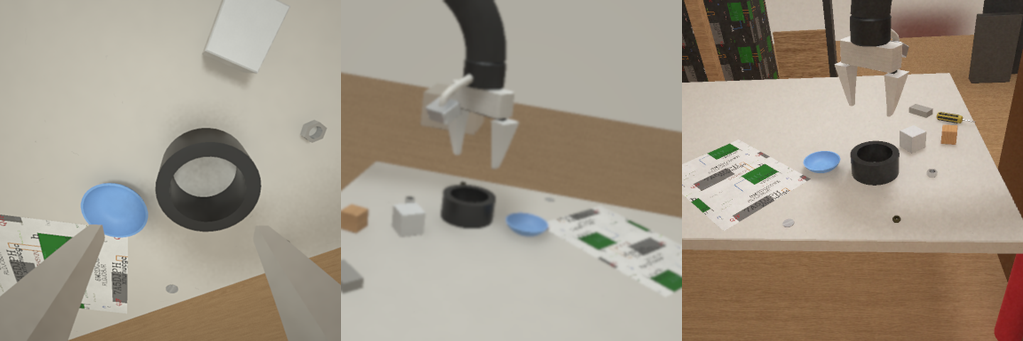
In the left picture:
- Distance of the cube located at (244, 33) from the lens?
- 14.4 cm
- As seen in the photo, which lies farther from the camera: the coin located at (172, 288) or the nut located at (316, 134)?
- The coin
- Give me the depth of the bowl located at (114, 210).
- 27.7 cm
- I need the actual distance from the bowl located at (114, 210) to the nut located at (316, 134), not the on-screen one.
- 25.6 cm
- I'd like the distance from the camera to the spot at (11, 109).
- 23.1 cm
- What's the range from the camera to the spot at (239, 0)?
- 13.6 cm
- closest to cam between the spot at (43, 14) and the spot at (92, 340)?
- The spot at (43, 14)
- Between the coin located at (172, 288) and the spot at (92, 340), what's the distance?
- 228.3 cm
